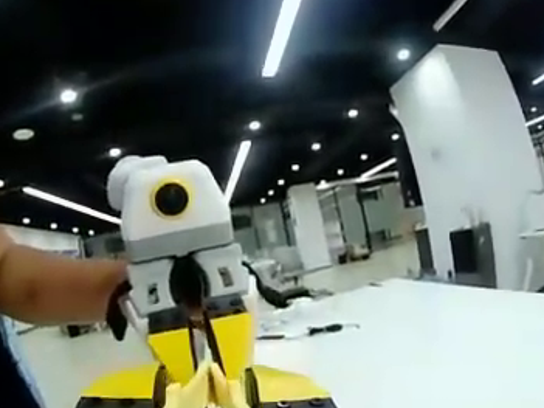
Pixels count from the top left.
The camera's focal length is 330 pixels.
<question>Estimate the camera's range to the spot at pixel 82,169. Report lengths in cm.</question>
<answer>Roughly 394 centimeters from the viewpoint.</answer>
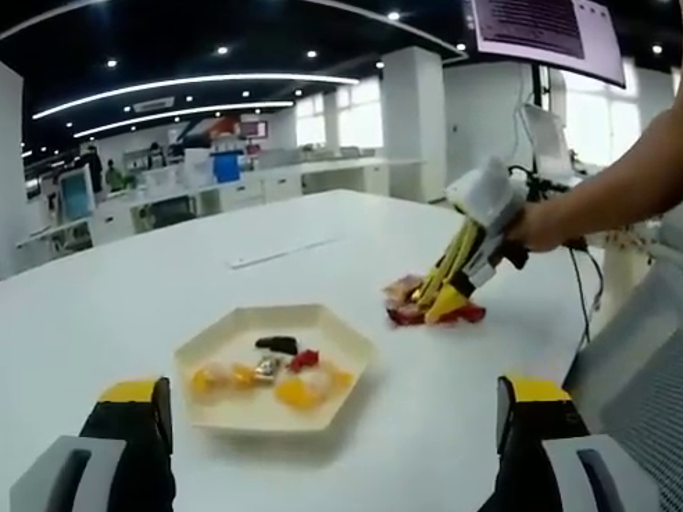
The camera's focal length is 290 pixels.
<question>Estimate the camera's range to the spot at pixel 339,78. Report lengths in cm.</question>
<answer>Roughly 563 centimeters from the viewpoint.</answer>
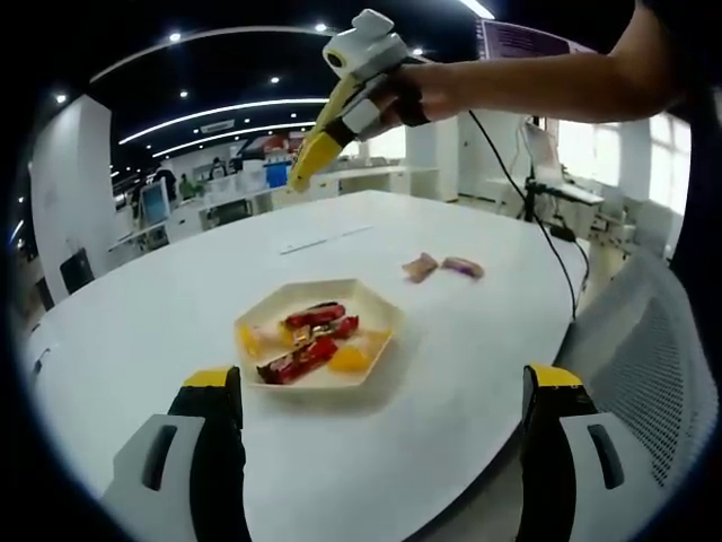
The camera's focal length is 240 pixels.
<question>Estimate the camera's range to the spot at pixel 368,261. Report lengths in cm.</question>
<answer>Roughly 50 centimeters from the viewpoint.</answer>
